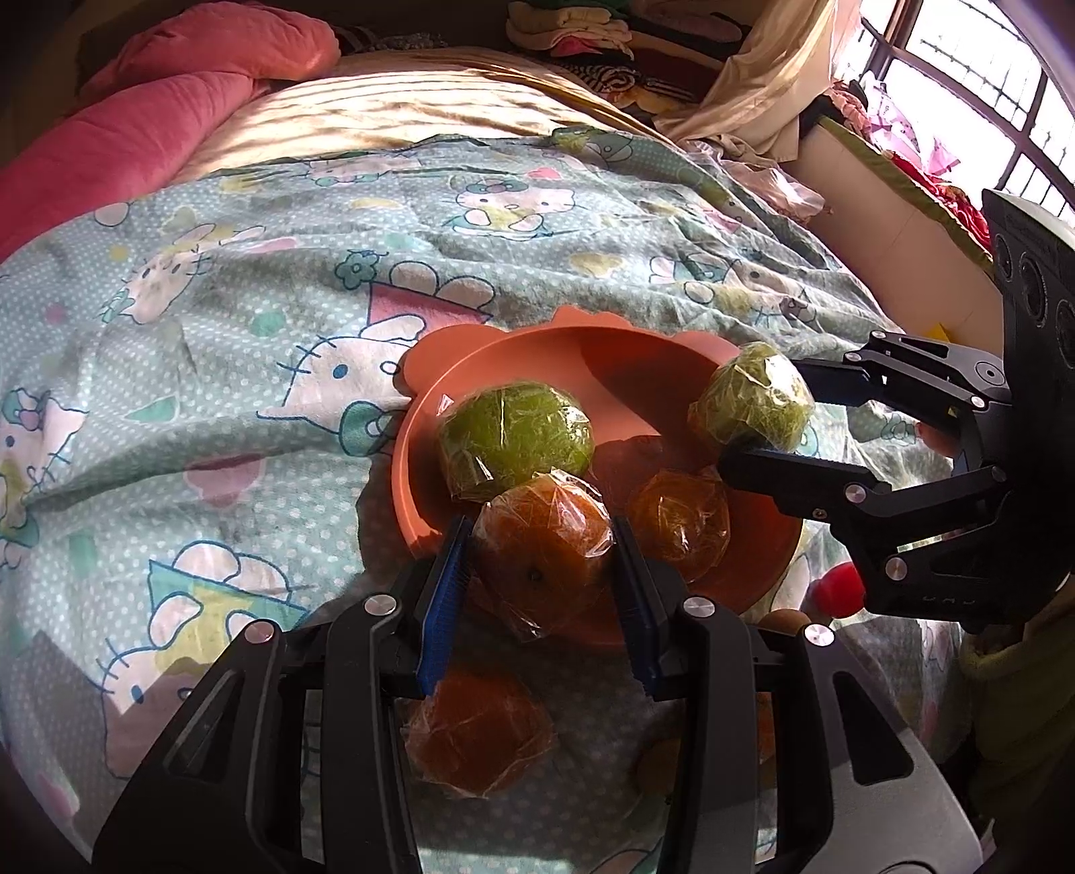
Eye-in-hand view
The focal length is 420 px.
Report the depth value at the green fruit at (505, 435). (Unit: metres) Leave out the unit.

0.131

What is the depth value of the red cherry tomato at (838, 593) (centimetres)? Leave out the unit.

14.0

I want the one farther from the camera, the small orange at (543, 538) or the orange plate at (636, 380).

orange plate

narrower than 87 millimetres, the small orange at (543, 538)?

yes

